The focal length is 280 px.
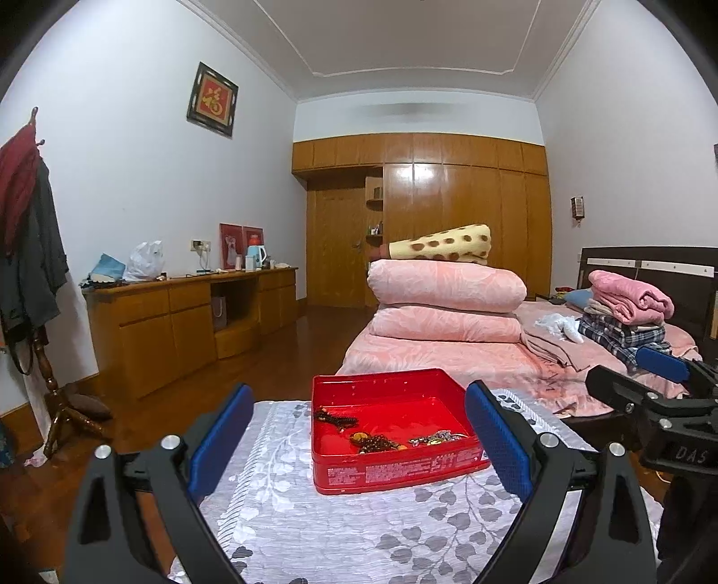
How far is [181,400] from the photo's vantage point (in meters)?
1.229

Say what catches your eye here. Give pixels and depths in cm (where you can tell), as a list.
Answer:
- wooden sideboard (180, 315): 140.9 cm
- dark bead string (334, 419)
- red tin box (404, 472): 28.4 cm
- bed (471, 360): 89.1 cm
- brown bead bracelet (375, 443)
- grey leaf-patterned cloth (341, 530): 22.2 cm

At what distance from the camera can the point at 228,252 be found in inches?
96.76

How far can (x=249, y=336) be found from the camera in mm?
2076

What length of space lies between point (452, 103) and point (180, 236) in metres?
3.722

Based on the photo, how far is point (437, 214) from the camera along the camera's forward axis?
3.219 m

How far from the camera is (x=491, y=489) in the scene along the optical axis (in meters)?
0.266

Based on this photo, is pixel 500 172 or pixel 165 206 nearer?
pixel 165 206

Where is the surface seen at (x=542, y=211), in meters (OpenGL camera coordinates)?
(2.413, 1.248, -2.903)

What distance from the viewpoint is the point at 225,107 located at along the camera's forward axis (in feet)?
6.451

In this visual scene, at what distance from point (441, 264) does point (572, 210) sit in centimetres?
252.2

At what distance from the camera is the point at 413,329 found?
1058 mm

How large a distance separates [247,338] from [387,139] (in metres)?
2.984

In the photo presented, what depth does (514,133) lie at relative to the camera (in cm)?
281.6

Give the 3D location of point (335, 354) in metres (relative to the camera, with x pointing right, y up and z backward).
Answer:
(-0.188, -0.386, -2.164)

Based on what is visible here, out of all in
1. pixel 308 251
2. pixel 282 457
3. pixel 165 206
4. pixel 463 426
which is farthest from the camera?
pixel 308 251

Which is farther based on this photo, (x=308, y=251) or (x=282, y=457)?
(x=308, y=251)

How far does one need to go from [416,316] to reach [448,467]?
0.785 meters
